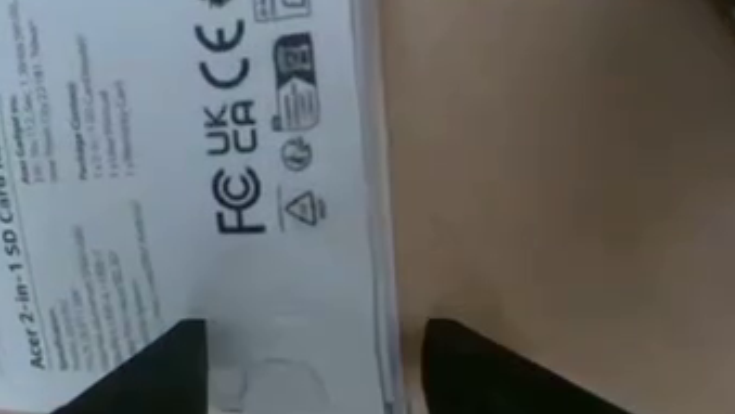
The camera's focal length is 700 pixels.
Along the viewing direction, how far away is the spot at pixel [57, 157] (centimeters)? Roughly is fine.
Estimated at 10 cm.

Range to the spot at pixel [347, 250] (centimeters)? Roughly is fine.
Close to 10 cm.

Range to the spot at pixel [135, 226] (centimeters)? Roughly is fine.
It's about 10 cm away.

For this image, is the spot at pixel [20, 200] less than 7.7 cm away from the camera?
Nope

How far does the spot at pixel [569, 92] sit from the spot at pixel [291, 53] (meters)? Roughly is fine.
They're about 0.04 m apart.

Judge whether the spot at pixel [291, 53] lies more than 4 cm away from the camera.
Yep

